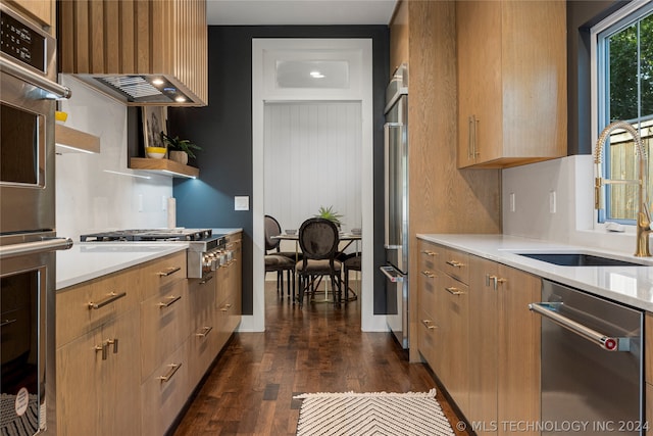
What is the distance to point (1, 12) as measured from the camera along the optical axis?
3.26ft

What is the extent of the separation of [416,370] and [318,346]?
0.84 meters

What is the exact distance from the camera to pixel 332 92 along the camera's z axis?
14.1 feet

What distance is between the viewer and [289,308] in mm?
5266

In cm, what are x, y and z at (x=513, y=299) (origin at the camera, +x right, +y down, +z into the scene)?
(65, 28, 171)

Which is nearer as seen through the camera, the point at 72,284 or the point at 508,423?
the point at 72,284

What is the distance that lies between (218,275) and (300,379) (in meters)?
0.85

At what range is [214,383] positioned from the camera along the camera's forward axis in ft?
9.81

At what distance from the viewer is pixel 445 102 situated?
11.3 feet

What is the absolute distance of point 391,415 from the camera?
252 centimetres

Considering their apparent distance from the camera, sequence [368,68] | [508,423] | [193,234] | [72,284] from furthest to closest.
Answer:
[368,68] > [193,234] > [508,423] > [72,284]

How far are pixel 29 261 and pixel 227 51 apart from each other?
3563mm

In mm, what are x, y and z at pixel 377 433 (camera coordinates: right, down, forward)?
(237, 1012, 2316)

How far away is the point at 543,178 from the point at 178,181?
2.96 meters

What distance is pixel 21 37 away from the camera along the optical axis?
1.08 m

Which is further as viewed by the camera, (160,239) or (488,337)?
(160,239)

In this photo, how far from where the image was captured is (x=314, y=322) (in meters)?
4.61

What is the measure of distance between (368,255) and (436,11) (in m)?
2.02

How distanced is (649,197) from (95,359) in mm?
2229

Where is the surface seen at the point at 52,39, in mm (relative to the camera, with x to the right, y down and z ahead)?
(-672, -438, 1208)

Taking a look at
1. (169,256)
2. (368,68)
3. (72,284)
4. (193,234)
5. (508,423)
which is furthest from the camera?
(368,68)

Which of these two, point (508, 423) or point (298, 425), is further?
point (298, 425)

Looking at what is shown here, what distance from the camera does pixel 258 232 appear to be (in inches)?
170
